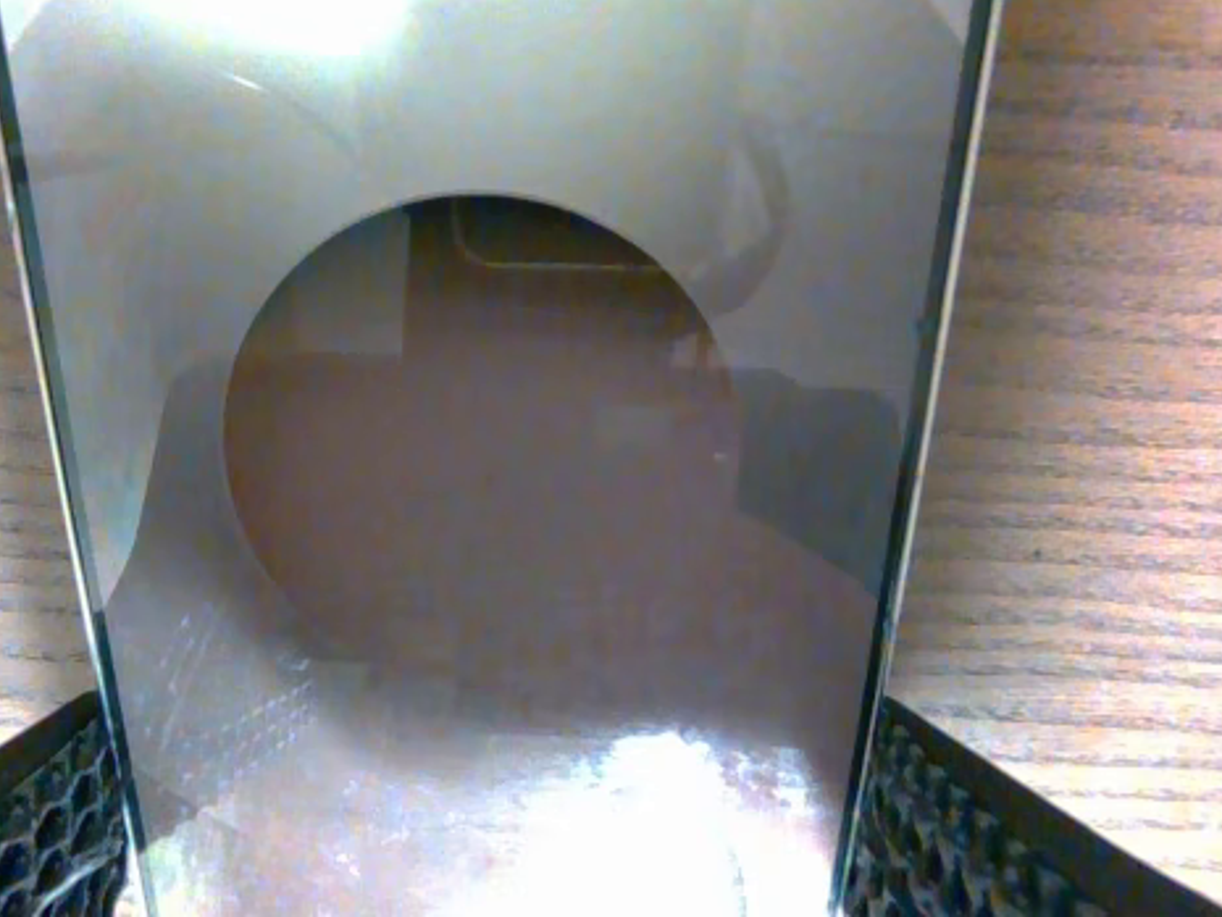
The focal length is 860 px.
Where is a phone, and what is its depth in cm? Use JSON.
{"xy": [490, 237], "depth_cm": 7.1}
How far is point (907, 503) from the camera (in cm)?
8.2
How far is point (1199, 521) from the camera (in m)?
0.086
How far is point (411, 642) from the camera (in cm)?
8.4
